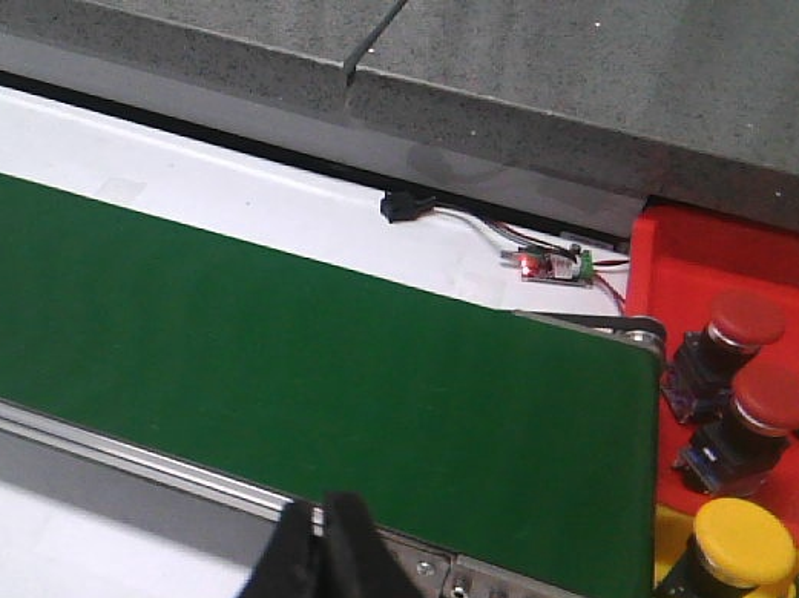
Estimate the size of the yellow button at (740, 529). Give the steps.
Real span ≈ 3.5 cm
Edge pixels: (728, 499), (761, 583)
Span in the image = sqrt((761 - 728)^2 + (583 - 499)^2) = 90 px
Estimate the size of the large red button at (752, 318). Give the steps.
Real span ≈ 3.6 cm
Edge pixels: (712, 318), (784, 318)
Span in the image = 784 - 712 = 72 px
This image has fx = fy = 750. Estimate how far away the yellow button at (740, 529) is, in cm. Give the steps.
Distance = focal length * real span / span in the image = 750 * 3.5 / 90 = 29.2 cm
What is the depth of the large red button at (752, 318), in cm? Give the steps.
Distance = focal length * real span / span in the image = 750 * 3.6 / 72 = 37.5 cm
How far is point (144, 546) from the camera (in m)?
0.37
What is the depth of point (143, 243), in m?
0.42
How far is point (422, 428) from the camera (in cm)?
34.3
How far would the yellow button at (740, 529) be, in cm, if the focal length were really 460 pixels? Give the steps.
Distance = focal length * real span / span in the image = 460 * 3.5 / 90 = 17.9 cm
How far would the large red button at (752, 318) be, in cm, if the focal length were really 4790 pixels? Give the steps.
Distance = focal length * real span / span in the image = 4790 * 3.6 / 72 = 239.5 cm
